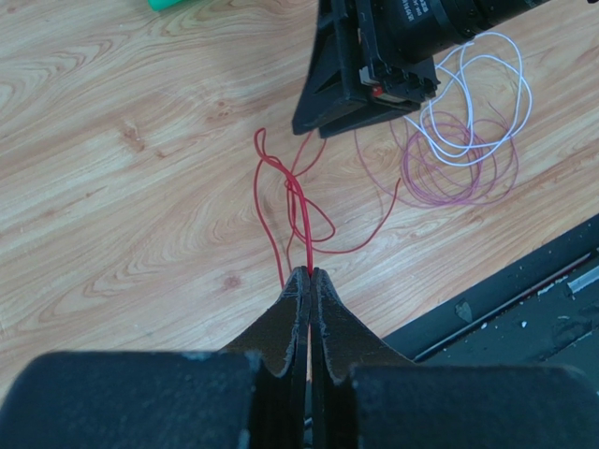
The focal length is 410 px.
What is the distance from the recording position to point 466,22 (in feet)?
0.751

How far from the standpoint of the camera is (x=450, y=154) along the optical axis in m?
0.417

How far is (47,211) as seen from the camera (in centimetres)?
38.1

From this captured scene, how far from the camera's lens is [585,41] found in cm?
45.5

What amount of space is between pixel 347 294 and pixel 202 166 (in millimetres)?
189

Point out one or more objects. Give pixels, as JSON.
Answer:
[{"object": "red cable", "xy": [294, 201]}]

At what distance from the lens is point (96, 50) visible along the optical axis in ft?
1.326

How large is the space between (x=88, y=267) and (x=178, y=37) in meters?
0.243

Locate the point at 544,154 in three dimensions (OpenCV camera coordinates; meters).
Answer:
(0.269, -0.077, 0.433)

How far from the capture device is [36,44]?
400 millimetres

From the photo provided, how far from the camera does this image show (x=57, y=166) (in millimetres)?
387

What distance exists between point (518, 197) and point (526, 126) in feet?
0.268

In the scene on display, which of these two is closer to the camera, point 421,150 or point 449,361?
point 449,361

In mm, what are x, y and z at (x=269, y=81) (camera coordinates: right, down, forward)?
(-31, -146, 416)

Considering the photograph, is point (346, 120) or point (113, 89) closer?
point (346, 120)

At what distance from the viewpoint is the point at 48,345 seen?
1.205 feet

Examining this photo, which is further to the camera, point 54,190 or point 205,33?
point 205,33

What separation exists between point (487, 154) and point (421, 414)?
44.5 cm
